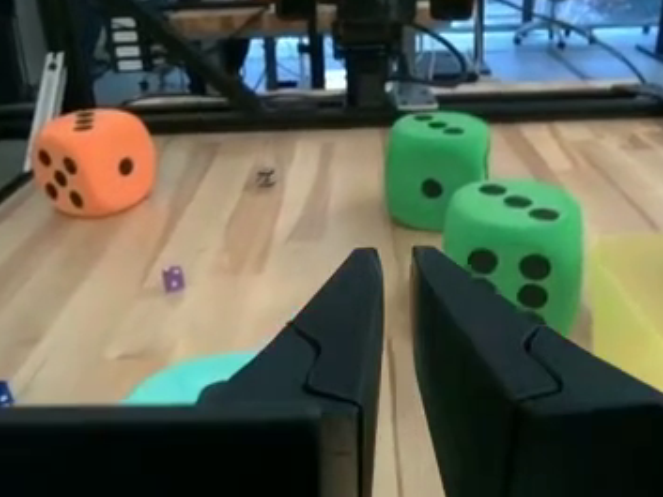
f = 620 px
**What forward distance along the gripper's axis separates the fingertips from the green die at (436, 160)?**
Roughly 14.1 inches

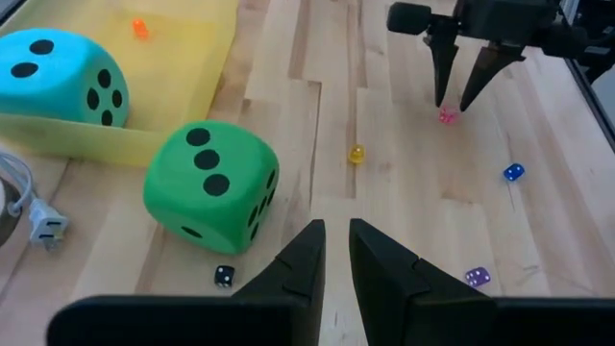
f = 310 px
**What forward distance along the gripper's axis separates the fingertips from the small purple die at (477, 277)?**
Roughly 5.0 inches

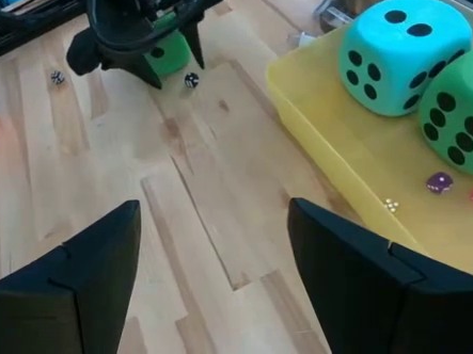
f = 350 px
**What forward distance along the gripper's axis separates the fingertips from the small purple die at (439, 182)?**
Roughly 6.7 inches

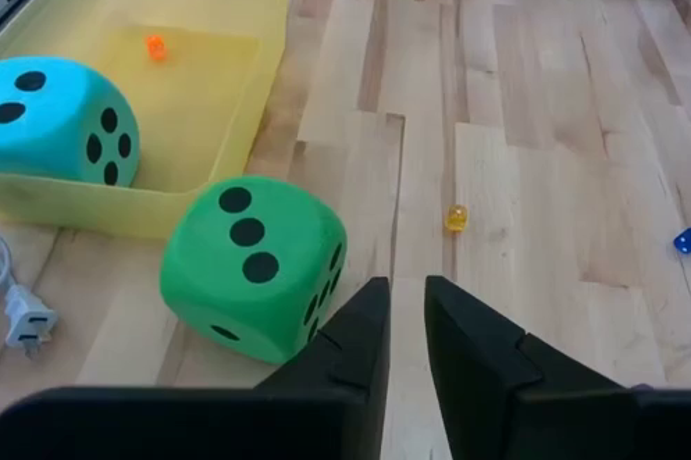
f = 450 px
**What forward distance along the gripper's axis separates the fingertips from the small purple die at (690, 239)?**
Roughly 7.8 inches

